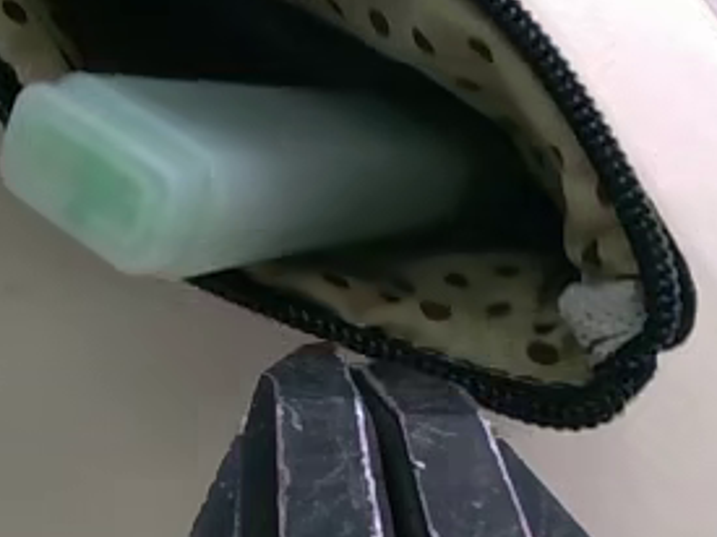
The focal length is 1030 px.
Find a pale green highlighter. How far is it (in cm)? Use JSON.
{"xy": [230, 170], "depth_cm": 12.4}
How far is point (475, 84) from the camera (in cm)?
12.5
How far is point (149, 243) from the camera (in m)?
0.12
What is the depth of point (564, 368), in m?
0.12
